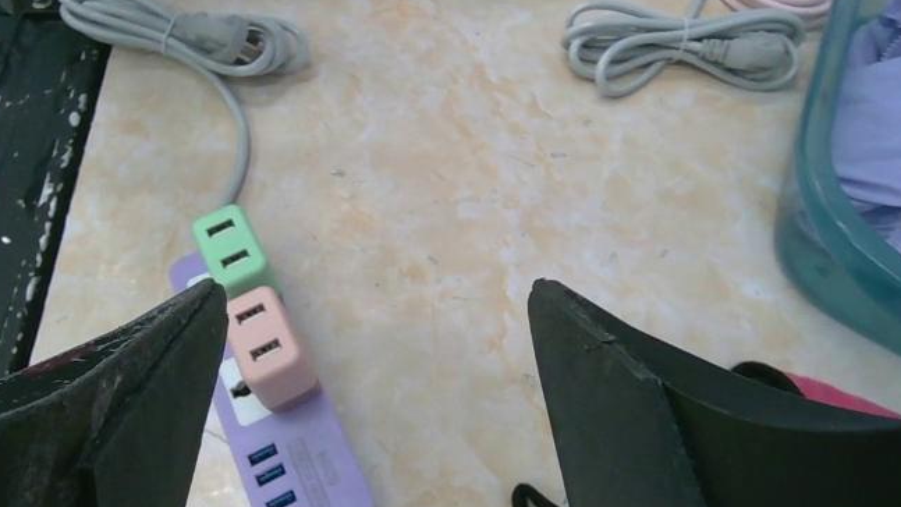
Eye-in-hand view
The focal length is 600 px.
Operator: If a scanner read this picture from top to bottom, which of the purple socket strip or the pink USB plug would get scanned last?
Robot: the purple socket strip
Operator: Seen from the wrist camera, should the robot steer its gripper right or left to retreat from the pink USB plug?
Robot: right
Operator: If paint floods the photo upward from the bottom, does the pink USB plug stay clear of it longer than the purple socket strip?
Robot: yes
